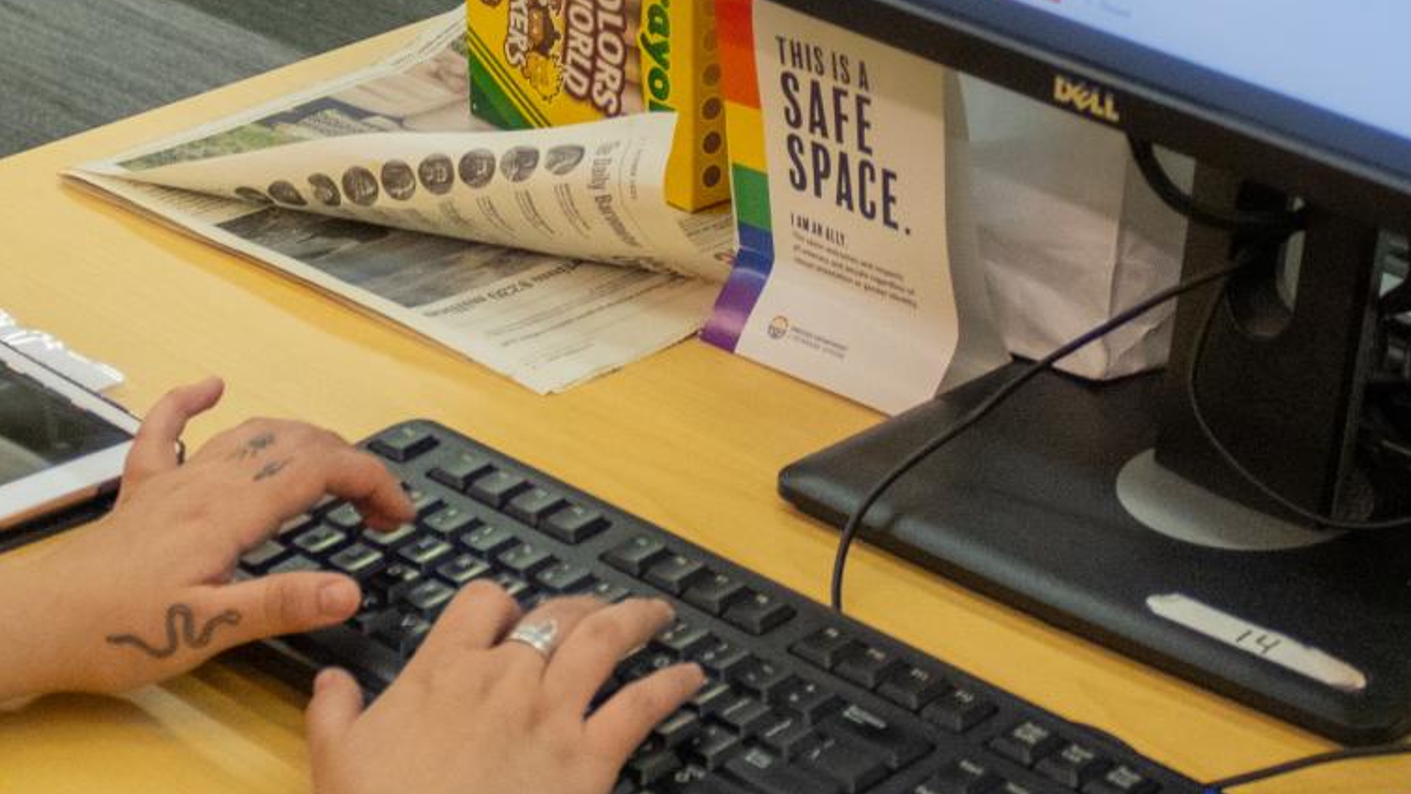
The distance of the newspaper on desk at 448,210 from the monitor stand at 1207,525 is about 0.33 m.
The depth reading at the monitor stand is 1.68 m.
